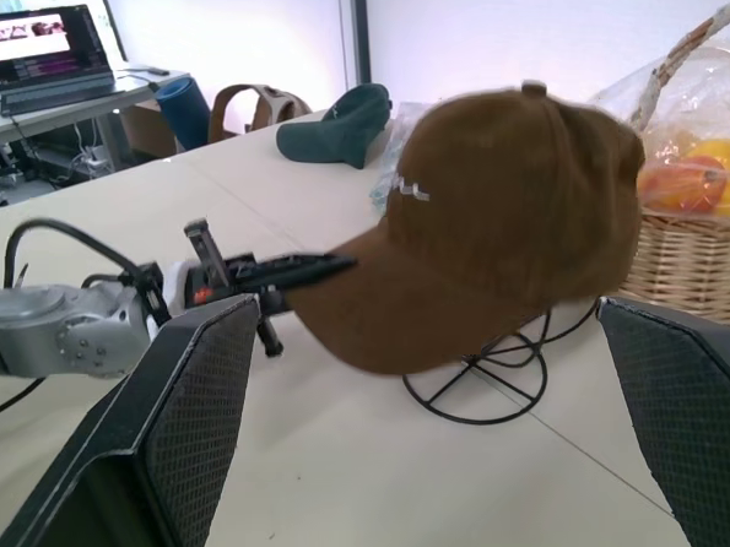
Query: Find the depth of the surface at (355, 150). Use cm. Leave out the unit.
Result: 79
Query: How far are the surface at (679, 345) and the surface at (506, 301) from each other in cm? Leave out the unit.
Result: 25
Query: How far is the surface at (541, 377) from me, looking through this camera in cm? Leave out the unit.
Result: 41
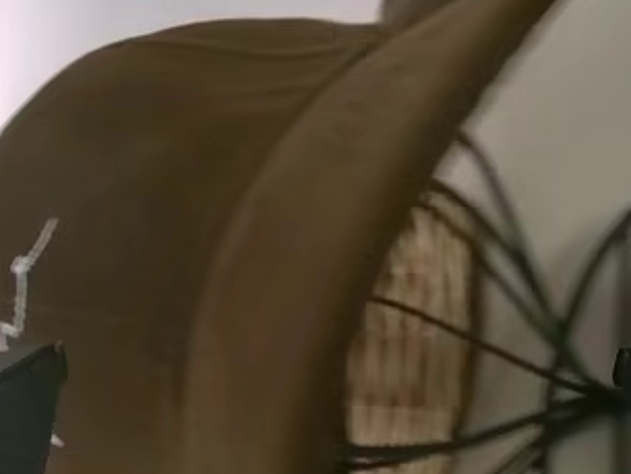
Query: Find the depth of the surface at (243, 25). Use cm. Leave out the unit.
Result: 20
Query: How far are the surface at (44, 239) and the surface at (435, 294) from each other in cm? Leave out the unit.
Result: 25
Query: How far is the surface at (44, 239) from me, looking through this camera in cm? Leave out the unit.
Result: 17
